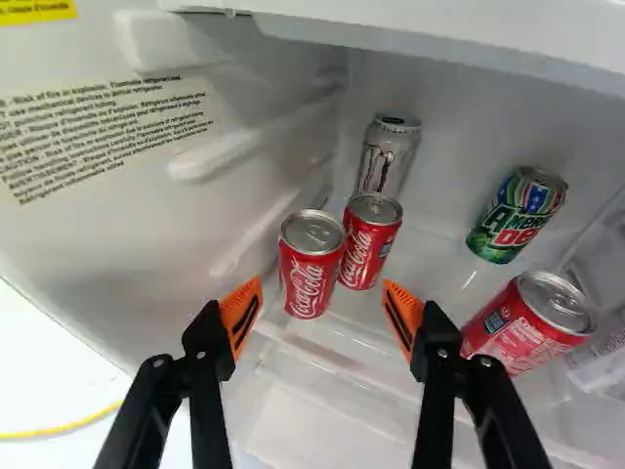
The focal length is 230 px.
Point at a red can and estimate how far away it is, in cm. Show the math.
Location: (310, 274)
Opposite edges: (278, 262), (338, 266)
Size in the image = √((338 − 278)² + (266 − 262)²) = 60 px
Real size ≈ 5.1 cm
Distance from the camera = focal length × real size / size in the image = 230 × 5.1 / 60 = 19.6 cm
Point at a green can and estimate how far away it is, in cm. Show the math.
Location: (518, 217)
Opposite edges: (494, 195), (537, 233)
Size in the image = √((537 − 494)² + (233 − 195)²) = 57 px
Real size ≈ 6.8 cm
Distance from the camera = focal length × real size / size in the image = 230 × 6.8 / 57 = 27.4 cm
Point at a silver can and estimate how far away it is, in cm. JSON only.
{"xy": [388, 161], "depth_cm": 27.0}
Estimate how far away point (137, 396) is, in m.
0.096
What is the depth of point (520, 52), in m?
0.066
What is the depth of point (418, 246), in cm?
40.9
